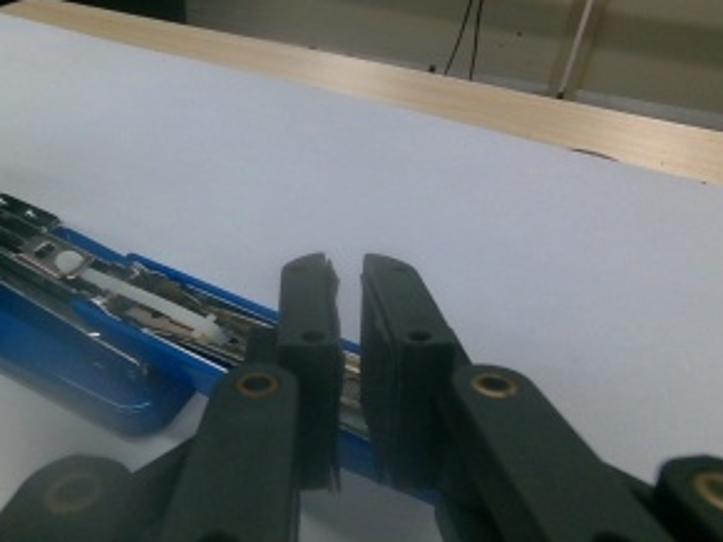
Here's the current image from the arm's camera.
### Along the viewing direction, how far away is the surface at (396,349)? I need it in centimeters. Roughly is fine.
Along the camera's viewing axis, the surface at (396,349) is 8 centimeters out.

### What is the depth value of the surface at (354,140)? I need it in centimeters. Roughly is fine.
The distance from the camera to the surface at (354,140) is 28 centimeters.

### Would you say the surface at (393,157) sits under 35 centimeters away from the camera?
yes

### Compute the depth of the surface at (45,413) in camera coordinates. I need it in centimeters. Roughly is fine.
The depth of the surface at (45,413) is 15 centimeters.

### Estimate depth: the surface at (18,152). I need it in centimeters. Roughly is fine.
The image puts the surface at (18,152) at a depth of 25 centimeters.

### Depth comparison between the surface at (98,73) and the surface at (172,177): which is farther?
Ranking the surface at (98,73) and the surface at (172,177) by depth, the farther comes out as the surface at (98,73).

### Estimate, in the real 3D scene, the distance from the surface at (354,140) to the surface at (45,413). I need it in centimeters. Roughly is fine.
A string stretched from the surface at (354,140) to the surface at (45,413) would measure 19 centimeters.

